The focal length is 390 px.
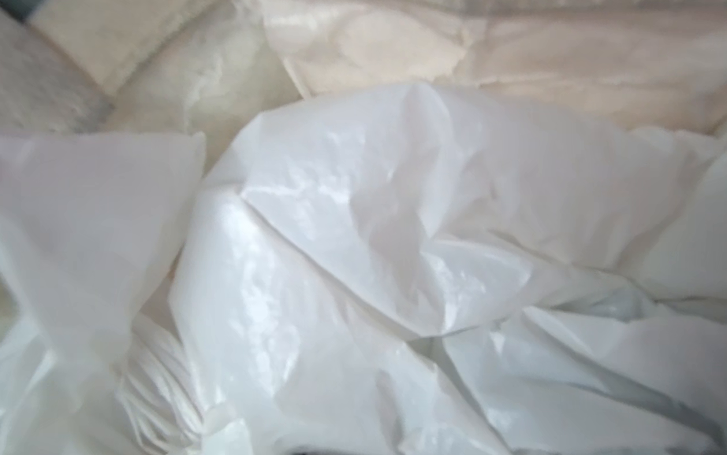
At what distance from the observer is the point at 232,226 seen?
8.5 centimetres

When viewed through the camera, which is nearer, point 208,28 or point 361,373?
point 361,373

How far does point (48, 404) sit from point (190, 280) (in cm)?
4.2

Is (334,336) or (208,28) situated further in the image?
(208,28)

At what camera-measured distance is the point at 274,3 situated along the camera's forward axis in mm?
91

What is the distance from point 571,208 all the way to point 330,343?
57mm

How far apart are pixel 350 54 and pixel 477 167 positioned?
1.52 inches

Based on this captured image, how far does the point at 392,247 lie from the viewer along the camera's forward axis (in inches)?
3.02

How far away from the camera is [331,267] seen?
78mm

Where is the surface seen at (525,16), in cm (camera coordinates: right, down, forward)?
(3.0, -3.6, 7.3)

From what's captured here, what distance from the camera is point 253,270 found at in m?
0.082

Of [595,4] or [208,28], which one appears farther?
[208,28]

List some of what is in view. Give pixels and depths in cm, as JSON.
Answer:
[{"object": "white plastic bag", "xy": [377, 278], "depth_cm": 7.6}]

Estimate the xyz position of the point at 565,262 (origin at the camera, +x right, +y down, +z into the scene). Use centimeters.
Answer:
(4.2, 0.7, 7.8)

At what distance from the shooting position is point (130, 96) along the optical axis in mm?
96

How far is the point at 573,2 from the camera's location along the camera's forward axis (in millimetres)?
71

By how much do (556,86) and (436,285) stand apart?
0.047m

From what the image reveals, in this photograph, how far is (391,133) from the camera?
8.1cm
